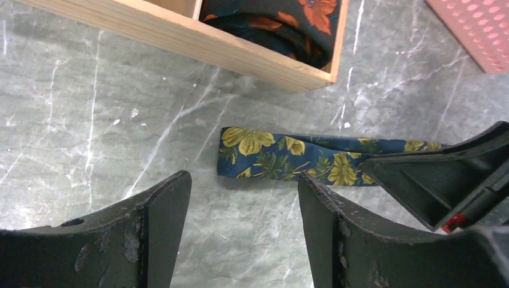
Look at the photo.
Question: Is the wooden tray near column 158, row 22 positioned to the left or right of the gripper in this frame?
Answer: Left.

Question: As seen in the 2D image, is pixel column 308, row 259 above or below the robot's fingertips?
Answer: Below.

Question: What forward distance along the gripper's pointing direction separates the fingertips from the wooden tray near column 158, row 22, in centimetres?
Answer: About 6.8 cm.

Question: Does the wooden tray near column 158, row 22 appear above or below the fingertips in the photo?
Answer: Above.

